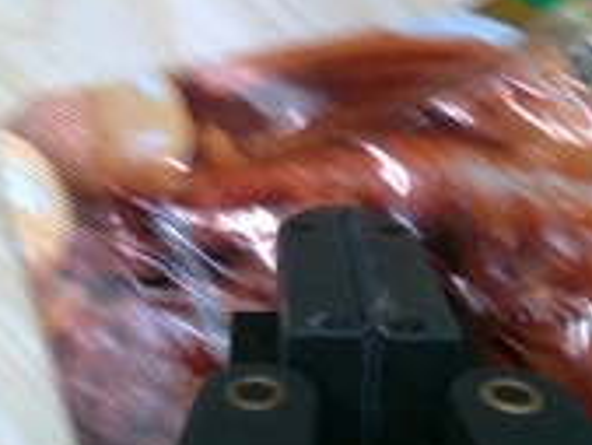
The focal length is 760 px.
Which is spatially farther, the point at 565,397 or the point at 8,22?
the point at 8,22

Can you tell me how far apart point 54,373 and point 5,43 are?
0.061m

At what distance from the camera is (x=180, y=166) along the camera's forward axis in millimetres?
125

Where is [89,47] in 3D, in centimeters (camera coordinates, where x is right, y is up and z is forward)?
(-3.7, 3.1, 13.4)

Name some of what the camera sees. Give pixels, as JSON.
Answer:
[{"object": "snack bag", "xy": [569, 197]}]

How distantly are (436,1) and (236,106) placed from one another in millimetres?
42

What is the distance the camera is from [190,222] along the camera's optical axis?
121mm

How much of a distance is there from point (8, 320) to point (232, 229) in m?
0.037

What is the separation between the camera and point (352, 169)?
0.341 ft

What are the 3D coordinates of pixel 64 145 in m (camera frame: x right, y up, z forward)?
(-0.039, 0.013, 0.126)

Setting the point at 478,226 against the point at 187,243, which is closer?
the point at 478,226

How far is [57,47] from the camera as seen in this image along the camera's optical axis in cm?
13.4

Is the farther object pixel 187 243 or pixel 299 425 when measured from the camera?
pixel 187 243

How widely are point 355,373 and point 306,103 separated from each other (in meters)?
0.052

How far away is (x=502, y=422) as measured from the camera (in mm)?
66

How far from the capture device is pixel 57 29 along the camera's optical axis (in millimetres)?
135

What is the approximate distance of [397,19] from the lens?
0.138 metres

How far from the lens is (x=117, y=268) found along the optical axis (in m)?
0.118
